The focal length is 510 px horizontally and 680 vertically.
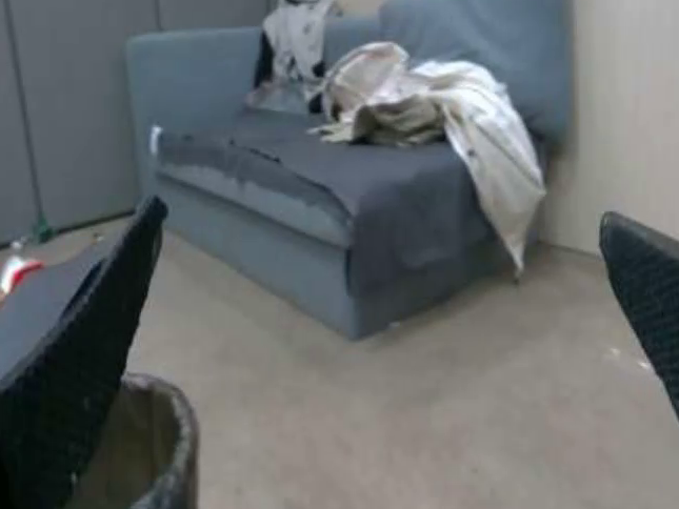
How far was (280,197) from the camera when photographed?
47.52 inches

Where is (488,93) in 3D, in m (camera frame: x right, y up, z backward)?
(0.378, 0.309, -1.294)

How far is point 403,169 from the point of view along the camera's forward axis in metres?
1.120

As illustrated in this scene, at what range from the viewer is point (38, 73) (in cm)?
178.1

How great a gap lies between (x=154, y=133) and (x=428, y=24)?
97.3cm

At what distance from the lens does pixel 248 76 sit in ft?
6.787

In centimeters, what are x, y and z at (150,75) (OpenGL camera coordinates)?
(-69.6, 49.3, -186.4)

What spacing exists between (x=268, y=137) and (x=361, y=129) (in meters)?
0.295

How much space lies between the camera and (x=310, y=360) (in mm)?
1085

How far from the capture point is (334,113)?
64.84 inches

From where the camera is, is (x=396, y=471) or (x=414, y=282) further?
(x=414, y=282)

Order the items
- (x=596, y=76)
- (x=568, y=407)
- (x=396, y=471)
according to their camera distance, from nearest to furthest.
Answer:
(x=396, y=471) < (x=568, y=407) < (x=596, y=76)

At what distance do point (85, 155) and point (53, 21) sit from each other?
369 millimetres

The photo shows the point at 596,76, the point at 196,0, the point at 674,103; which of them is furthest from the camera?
the point at 196,0

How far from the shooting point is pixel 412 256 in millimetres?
1108

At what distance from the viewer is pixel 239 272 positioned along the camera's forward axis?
1501mm

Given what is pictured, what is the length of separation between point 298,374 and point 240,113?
1.154 metres

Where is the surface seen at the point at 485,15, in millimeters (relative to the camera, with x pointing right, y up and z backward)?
(393, 485, -1367)

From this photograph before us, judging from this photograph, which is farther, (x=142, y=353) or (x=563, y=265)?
(x=563, y=265)

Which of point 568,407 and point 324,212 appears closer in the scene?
point 568,407

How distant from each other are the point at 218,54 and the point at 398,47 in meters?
0.837

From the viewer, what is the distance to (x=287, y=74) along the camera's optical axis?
6.527ft

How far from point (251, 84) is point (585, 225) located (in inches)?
51.98
